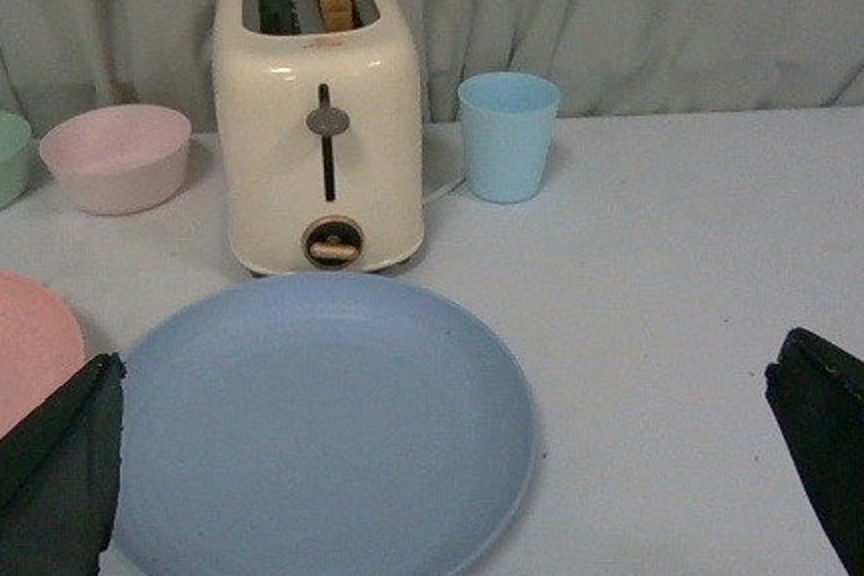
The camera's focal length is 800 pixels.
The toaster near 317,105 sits 45.7 cm from the camera.
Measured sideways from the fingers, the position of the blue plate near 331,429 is 1.9 cm to the left.
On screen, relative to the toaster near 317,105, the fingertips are lower.
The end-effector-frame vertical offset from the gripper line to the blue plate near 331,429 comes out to 25.5 cm down.
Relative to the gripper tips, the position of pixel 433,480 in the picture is lower.
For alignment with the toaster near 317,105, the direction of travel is left.
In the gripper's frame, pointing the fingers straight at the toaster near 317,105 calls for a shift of 2.9 cm to the left and 12.2 cm down.
